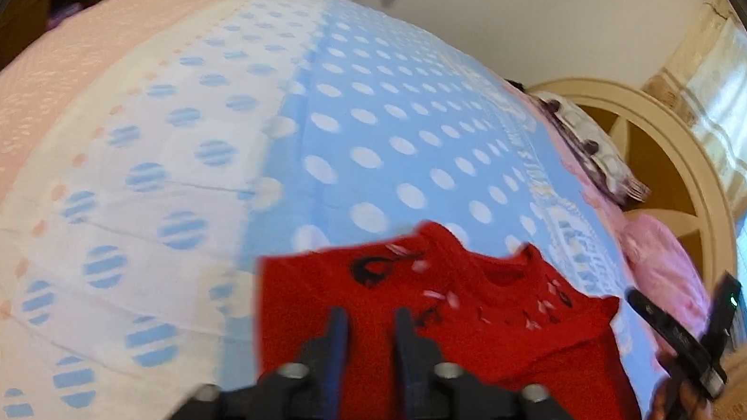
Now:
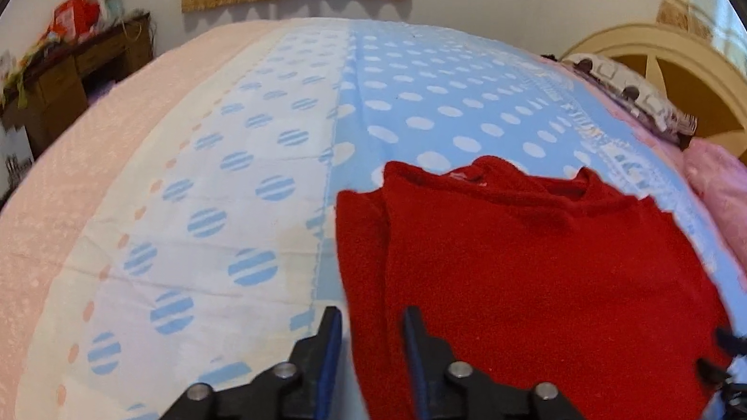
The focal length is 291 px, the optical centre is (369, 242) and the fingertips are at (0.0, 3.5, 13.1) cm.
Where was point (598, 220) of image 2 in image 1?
[531, 313]
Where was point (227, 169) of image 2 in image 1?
[133, 186]
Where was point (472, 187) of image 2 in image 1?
[409, 268]
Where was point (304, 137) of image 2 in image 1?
[229, 156]
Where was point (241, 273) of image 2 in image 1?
[139, 349]
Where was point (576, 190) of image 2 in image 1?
[515, 273]
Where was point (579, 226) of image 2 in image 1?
[510, 322]
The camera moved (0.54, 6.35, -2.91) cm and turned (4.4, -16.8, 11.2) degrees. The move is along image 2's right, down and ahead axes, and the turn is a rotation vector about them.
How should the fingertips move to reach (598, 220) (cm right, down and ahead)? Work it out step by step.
Same point in image 1: (531, 313)
Lens distortion: too large to triangulate
Depth: about 20.4 cm
Right of the camera: about 21.0 cm
Down from the camera: about -2.0 cm
Offset = (right, down, depth) - fingertips = (21.0, -2.0, 20.4) - (0.0, 3.5, 13.1) = (21.0, -5.5, 7.3) cm
Between the fingers? no
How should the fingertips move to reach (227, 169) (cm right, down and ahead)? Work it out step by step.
Same point in image 1: (133, 186)
Lens distortion: too large to triangulate
Depth: about 21.6 cm
Right of the camera: about -11.8 cm
Down from the camera: about -6.1 cm
Offset = (right, down, depth) - fingertips = (-11.8, -6.1, 21.6) - (0.0, 3.5, 13.1) = (-11.8, -9.6, 8.5) cm
Between the fingers? no
